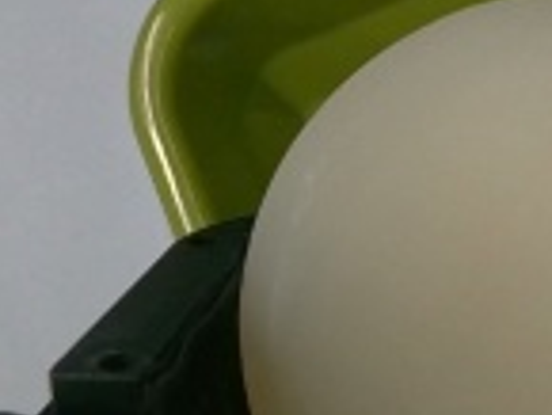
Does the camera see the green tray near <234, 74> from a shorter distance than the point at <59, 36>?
yep
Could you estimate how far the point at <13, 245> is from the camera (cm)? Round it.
17
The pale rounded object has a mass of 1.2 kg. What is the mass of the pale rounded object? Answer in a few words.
1.2 kg
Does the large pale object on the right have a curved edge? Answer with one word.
Yes
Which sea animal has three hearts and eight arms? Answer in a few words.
An octopus
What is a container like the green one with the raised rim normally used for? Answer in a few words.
Holding or carrying things
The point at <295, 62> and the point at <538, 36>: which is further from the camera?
point at <295, 62>
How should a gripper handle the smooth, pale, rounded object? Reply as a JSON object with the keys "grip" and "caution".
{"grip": "gentle, even pressure on opposite sides", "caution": "the smooth curved surface may slip or roll"}
